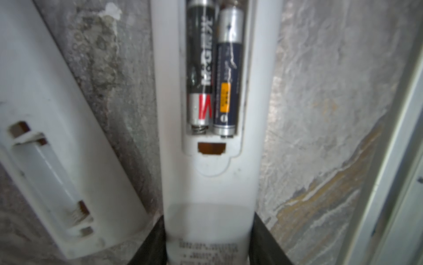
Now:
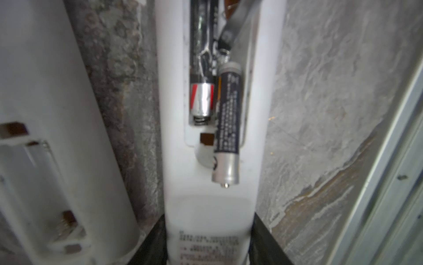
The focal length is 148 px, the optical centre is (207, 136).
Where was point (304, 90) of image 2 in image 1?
[282, 84]
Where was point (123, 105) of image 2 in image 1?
[107, 109]
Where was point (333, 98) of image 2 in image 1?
[319, 90]
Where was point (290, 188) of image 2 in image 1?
[279, 190]
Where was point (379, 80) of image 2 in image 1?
[374, 65]
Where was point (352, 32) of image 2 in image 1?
[331, 17]
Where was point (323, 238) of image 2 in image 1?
[328, 251]
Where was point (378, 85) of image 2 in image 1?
[374, 72]
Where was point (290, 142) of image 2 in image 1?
[274, 139]
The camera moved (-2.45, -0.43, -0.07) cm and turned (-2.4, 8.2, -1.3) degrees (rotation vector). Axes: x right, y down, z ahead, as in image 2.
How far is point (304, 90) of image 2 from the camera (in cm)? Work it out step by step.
Same point in image 1: (282, 84)
Lens distortion: small
Corrected for the turn = (282, 84) rotated by (2.4, -8.2, 1.3) degrees = (259, 82)
Parallax in x = 259 − 304 = -45 px
Pixels from centre = 259 − 207 = 52 px
Depth = (focal length × move right − pixels from centre × move ahead) / parallax = (148 × (-2.45) − 52 × (-0.07)) / (-45) = (-362.6 − (-3.64)) / (-45) = -358.96 / (-45) = 8.0 cm
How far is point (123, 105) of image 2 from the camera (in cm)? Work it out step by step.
Same point in image 1: (107, 109)
Lens distortion: small
Corrected for the turn = (107, 109) rotated by (2.4, -8.2, 1.3) degrees = (72, 96)
Parallax in x = 72 − 123 = -51 px
Pixels from centre = 72 − 207 = -135 px
Depth = (focal length × move right − pixels from centre × move ahead) / parallax = (148 × (-2.45) − (-135) × (-0.07)) / (-51) = (-362.6 − 9.45) / (-51) = -372.05 / (-51) = 7.3 cm
